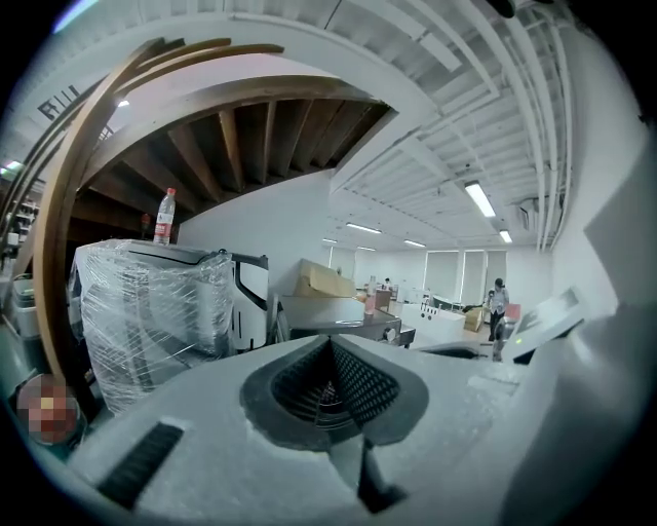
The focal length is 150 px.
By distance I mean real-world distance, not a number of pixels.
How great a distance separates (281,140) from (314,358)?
1.550 metres

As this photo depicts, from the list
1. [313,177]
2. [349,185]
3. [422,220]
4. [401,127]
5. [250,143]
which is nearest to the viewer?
[250,143]

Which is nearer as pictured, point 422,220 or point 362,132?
point 362,132

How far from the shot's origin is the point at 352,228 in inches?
188.95

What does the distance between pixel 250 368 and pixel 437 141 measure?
226.3 centimetres

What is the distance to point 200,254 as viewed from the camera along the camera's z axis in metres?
0.490

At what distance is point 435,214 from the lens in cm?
322.5

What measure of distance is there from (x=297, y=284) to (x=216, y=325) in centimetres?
135.9

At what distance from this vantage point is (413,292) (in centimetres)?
605.9

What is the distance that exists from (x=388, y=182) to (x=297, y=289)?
2.306 m

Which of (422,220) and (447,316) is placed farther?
(422,220)

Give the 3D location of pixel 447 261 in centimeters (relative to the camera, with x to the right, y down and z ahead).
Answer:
(477.5, 10.4, 538.2)

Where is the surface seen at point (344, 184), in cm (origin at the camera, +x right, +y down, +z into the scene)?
(25.4, -119.1, 233.6)

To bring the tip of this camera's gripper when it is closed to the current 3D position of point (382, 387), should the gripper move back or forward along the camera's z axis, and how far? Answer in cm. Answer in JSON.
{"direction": "back", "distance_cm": 5.1}

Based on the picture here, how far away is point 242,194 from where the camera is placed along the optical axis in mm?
1605

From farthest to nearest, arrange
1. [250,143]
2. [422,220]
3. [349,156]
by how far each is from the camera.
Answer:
[422,220]
[349,156]
[250,143]

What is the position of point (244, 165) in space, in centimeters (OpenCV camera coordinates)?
(-81.6, -90.9, 127.9)

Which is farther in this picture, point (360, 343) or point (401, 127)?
point (401, 127)

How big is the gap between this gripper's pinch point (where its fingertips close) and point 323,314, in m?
0.683

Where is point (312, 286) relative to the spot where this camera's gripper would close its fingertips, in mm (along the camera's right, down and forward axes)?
(-148, 186, 1241)

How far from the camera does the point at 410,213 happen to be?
3.514 m

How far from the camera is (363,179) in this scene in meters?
2.501

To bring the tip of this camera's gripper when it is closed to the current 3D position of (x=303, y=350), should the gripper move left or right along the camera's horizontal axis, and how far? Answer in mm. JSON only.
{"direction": "left", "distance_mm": 23}

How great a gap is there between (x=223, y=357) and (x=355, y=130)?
2153mm

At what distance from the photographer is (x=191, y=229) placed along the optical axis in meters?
1.407

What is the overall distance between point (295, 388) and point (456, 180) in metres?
2.558

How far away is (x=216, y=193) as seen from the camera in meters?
1.330
